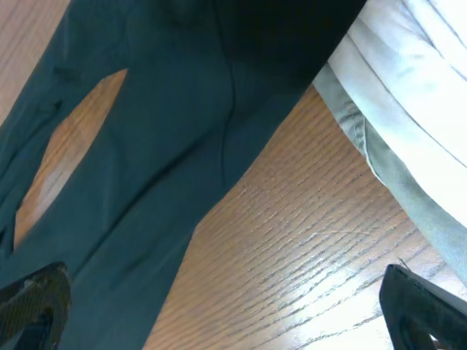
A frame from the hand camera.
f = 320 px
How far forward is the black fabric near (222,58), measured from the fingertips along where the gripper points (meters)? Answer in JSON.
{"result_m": 0.152}
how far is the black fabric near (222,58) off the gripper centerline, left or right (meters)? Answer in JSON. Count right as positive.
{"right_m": -0.003}
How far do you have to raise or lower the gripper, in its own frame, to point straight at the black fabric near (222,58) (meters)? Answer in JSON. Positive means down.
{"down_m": -0.053}
